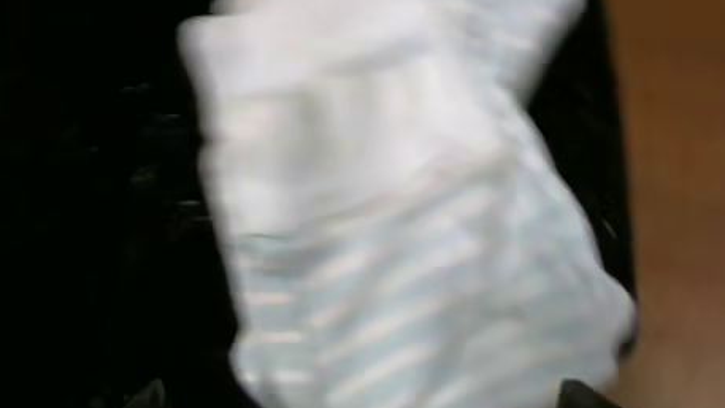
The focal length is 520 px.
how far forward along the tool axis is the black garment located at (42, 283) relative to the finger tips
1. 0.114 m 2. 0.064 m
2. 0.064 m
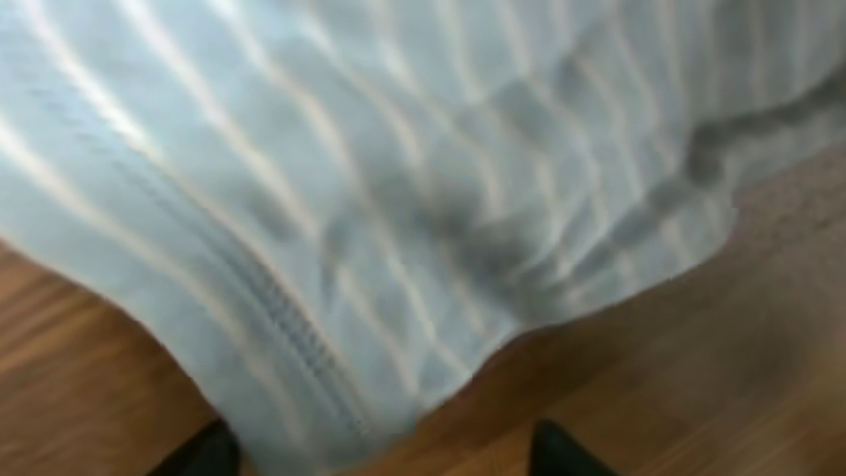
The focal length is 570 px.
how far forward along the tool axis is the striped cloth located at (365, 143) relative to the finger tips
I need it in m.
0.019 m.
